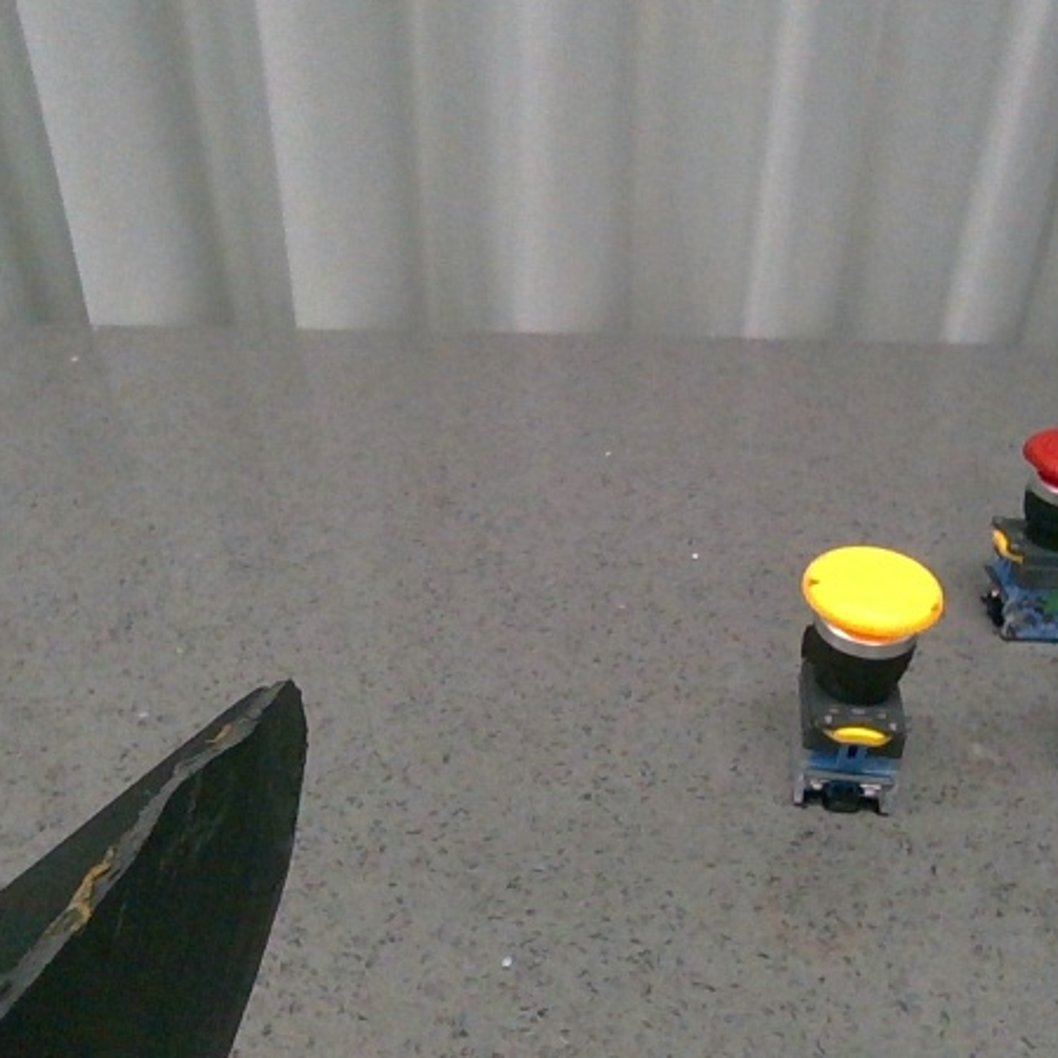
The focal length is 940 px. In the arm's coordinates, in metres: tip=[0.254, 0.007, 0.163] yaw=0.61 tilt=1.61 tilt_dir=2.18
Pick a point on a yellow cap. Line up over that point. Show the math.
Yellow cap: pixel (870, 592)
Going straight down, the gripper lands: below the image
Gap right in the image ≈ 0.071 m
Gap up in the image ≈ 0.141 m
Image right, in the arm's axes = (cos(yaw), sin(yaw)) = (cos(0.61), sin(0.61)) = (0.820, 0.573)
Image up, in the arm's axes = (-sin(yaw), cos(yaw)) = (-0.573, 0.820)
Move = gap right × image right + gap up × image up = 0.071 × (0.820, 0.573) + 0.141 × (-0.573, 0.820) = (-0.023, 0.156) m
New position = tip + move = (0.254, 0.007) + (-0.023, 0.156) = (0.231, 0.163) m
Length of the move = √((-0.023)² + 0.156²) = 0.158 m
Lined up before the move (within 0.02 m)? 0.158 ≥ 0.02, so no
